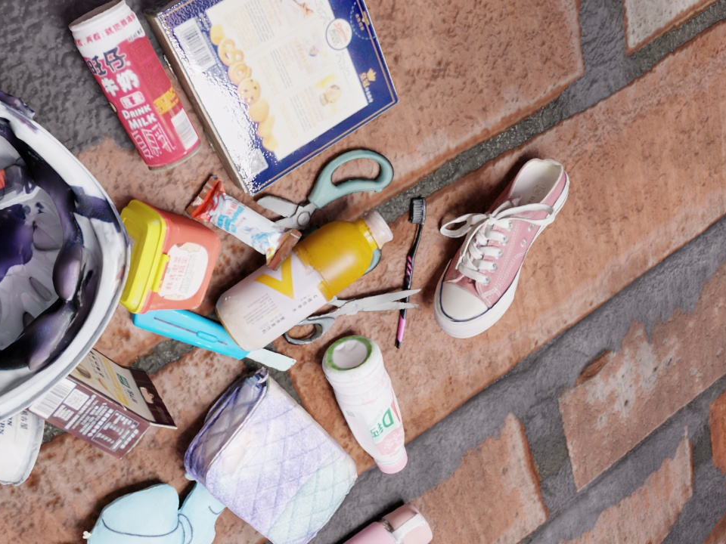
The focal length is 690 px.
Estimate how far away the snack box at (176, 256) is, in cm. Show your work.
Edges: (138, 199), (138, 313)
True size ~ 10.3 cm
Apparent size = 313 - 199 = 114 px
Distance from the camera = focal length * true size / apparent size = 690 * 10.3 / 114 = 62.3 cm
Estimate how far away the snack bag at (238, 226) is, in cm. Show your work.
Edges: (198, 193), (289, 253)
True size ~ 10.5 cm
Apparent size = sqrt((289 - 198)**2 + (253 - 193)**2) = 109 px
Distance from the camera = focal length * true size / apparent size = 690 * 10.5 / 109 = 66.5 cm
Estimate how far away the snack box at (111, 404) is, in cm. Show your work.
Edges: (70, 373), (176, 427)
True size ~ 10.6 cm
Apparent size = sqrt((176 - 70)**2 + (427 - 373)**2) = 119 px
Distance from the camera = focal length * true size / apparent size = 690 * 10.6 / 119 = 61.5 cm
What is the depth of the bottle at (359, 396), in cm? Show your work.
Edges: (343, 337), (390, 473)
True size ~ 17.1 cm
Apparent size = sqrt((390 - 343)**2 + (473 - 337)**2) = 144 px
Distance from the camera = focal length * true size / apparent size = 690 * 17.1 / 144 = 81.9 cm
